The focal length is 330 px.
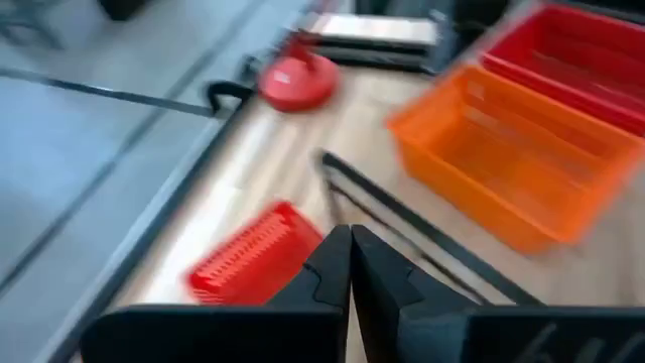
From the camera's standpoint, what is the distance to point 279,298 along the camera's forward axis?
61mm

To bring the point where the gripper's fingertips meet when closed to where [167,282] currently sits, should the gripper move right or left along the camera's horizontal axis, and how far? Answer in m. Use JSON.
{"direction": "left", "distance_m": 0.223}

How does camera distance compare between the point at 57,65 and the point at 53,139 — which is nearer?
the point at 53,139

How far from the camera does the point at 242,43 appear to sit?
2.44m

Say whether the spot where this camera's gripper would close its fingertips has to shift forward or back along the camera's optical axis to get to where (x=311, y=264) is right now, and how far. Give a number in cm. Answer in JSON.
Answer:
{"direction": "back", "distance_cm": 3.5}

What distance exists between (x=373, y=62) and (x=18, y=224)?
2101 mm

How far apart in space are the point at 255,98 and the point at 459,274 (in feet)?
1.68

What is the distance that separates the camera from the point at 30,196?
1.83 metres

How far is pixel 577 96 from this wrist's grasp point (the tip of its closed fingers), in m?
0.26

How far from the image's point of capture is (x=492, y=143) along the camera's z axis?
1.104ft

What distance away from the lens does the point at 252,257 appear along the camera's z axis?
42.2cm

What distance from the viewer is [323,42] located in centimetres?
69.3

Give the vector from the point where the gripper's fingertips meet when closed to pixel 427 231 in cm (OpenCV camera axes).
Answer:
(7.4, 1.9, 15.5)

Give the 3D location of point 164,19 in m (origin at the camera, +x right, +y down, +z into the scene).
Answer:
(-1.412, -1.453, 2.859)

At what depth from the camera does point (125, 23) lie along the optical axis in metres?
2.92

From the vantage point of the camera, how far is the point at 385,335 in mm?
67

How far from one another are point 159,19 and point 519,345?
11.576 ft

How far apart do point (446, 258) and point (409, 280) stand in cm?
20.8

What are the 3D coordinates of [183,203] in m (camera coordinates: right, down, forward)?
(-0.221, 0.030, 0.512)

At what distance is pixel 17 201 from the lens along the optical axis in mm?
1827

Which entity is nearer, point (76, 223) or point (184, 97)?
point (76, 223)

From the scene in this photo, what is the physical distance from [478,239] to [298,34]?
17.28 inches

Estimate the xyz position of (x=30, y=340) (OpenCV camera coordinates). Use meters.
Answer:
(-1.228, 0.653, 1.353)

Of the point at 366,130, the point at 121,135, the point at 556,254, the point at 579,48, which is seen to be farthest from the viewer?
the point at 121,135

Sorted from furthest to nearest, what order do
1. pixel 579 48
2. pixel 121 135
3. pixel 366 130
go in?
pixel 121 135 > pixel 366 130 > pixel 579 48

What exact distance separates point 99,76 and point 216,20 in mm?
1009

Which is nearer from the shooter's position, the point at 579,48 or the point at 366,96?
the point at 579,48
